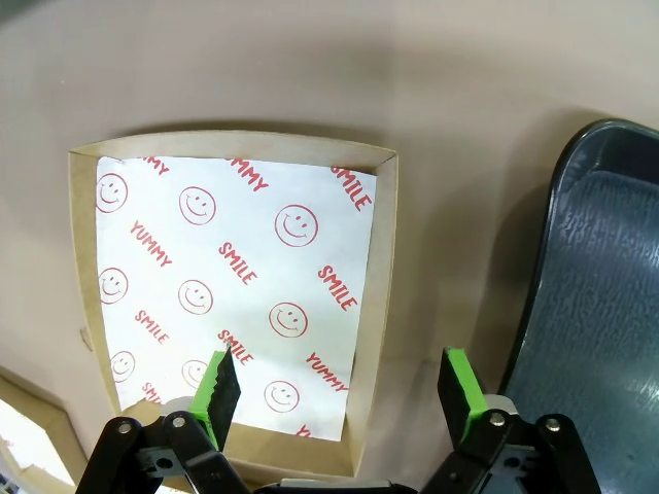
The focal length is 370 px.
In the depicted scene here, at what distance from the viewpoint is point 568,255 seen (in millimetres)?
136

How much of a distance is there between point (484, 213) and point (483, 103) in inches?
1.72

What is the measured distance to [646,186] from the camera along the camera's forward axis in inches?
4.77

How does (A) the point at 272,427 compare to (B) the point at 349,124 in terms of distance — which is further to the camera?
(A) the point at 272,427

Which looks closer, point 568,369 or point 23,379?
point 568,369

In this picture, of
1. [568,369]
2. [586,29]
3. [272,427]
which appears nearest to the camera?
[586,29]

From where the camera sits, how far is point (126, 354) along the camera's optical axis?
0.17 meters

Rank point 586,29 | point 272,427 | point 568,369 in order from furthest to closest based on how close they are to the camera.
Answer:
point 272,427
point 568,369
point 586,29

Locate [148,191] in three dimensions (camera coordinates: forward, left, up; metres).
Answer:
(0.149, 0.081, 0.028)

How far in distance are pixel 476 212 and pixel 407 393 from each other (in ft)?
0.30

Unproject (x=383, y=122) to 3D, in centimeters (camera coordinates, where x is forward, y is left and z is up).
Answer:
(13.4, -1.8, 5.0)

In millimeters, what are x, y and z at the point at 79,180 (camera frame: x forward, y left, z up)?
(134, 111, 32)

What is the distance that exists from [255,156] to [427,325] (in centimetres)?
10.1

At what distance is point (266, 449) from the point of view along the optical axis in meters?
0.17

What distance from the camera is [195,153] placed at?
14.0 centimetres

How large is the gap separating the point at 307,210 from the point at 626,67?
0.15 meters

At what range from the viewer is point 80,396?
20.5cm

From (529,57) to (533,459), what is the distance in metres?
0.14

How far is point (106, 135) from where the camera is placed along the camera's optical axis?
145 mm

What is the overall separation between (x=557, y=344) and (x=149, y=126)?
0.683 feet

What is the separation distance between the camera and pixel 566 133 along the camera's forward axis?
0.412ft

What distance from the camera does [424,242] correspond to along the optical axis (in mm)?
147

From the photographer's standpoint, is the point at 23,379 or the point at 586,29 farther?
the point at 23,379
